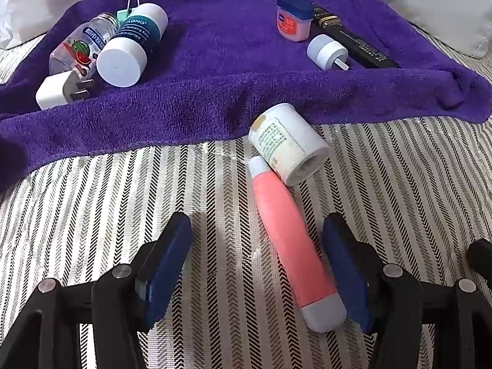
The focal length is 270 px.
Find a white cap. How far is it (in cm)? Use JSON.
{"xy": [328, 53], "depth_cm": 17.0}
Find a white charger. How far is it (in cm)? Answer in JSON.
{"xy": [57, 92], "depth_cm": 14.5}
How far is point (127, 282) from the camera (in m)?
0.069
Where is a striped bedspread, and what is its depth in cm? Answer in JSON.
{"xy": [86, 218], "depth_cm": 12.3}
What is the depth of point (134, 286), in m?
0.070
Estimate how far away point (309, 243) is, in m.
0.106
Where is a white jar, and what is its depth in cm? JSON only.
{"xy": [288, 143], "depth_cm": 12.0}
